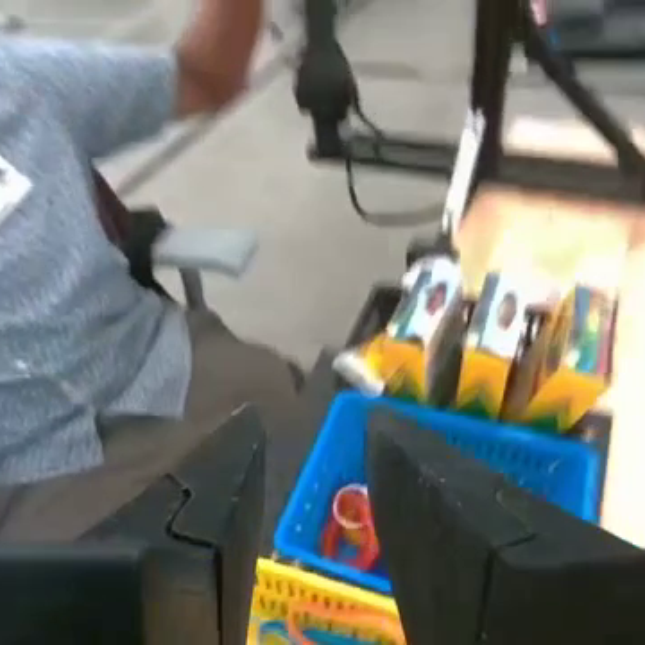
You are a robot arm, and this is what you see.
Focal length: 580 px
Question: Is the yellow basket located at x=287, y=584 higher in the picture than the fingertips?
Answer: no

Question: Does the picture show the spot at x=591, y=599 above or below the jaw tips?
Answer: below

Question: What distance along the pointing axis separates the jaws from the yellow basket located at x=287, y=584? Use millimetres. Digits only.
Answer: 144

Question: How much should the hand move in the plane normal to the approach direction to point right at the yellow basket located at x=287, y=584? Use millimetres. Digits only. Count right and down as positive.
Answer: [-1, 182]

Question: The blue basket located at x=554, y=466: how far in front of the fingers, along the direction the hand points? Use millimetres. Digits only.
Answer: 186

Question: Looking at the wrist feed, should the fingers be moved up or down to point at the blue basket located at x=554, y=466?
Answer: down

